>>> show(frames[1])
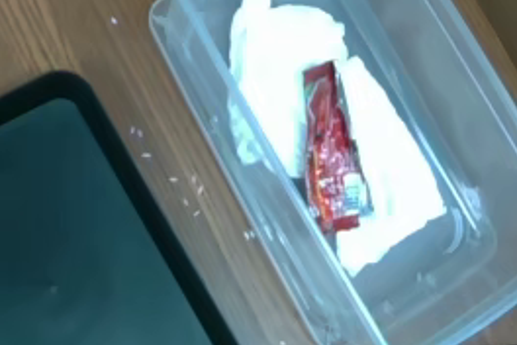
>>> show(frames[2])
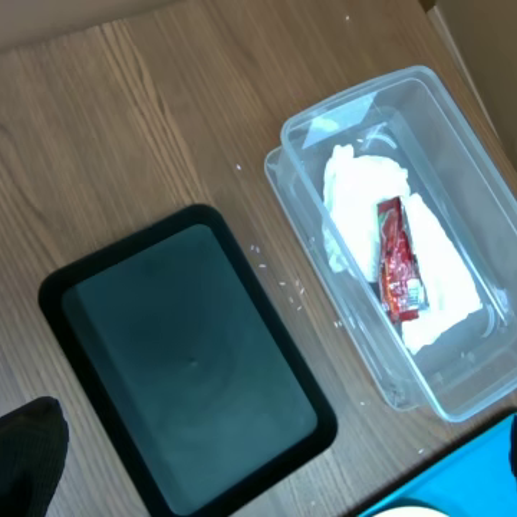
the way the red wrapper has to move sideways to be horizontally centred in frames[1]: left.
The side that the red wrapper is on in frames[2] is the right.
